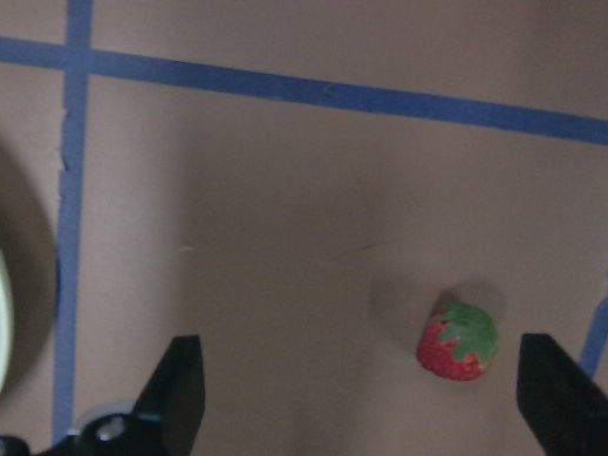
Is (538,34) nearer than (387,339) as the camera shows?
Yes

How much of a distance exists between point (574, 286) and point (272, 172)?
0.141 m

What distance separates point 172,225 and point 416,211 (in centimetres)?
10.4

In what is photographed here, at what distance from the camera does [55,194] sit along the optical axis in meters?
0.233

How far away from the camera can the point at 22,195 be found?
0.234m

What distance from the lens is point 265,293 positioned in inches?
9.55

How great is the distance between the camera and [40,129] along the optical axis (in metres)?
0.226

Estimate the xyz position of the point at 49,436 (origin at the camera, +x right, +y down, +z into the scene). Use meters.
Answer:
(-0.123, 0.101, 0.269)

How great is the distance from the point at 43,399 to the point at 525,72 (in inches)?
10.17

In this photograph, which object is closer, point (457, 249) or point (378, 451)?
point (457, 249)

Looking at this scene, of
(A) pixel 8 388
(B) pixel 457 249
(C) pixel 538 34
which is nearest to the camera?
(C) pixel 538 34

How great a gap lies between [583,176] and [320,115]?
11.2 cm

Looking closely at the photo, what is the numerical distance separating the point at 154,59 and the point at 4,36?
0.059m

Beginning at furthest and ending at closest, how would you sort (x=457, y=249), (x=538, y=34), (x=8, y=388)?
(x=8, y=388)
(x=457, y=249)
(x=538, y=34)

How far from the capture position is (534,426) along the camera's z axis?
13.5 cm

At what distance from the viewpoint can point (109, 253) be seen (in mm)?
240

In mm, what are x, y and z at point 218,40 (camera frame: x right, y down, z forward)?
(-33, -73, 213)

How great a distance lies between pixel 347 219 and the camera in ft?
0.759

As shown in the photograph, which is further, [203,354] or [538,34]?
[203,354]

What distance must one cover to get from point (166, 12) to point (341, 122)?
7.9 centimetres

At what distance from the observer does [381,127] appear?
0.722 feet

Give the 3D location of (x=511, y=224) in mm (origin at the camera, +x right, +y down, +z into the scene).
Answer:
(88, -1, 230)

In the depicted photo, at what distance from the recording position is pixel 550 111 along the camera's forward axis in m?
0.216
